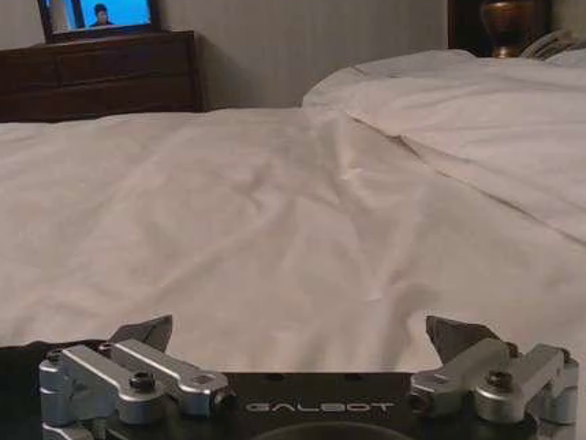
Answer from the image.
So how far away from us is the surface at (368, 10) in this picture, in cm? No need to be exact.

331 centimeters

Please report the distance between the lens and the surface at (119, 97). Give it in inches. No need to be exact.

112 inches

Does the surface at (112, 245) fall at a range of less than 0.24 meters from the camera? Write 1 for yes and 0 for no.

0

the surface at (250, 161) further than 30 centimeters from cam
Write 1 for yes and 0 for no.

1

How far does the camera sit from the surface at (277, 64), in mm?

3369 millimeters

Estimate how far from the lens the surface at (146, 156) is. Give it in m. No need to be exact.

0.84 meters

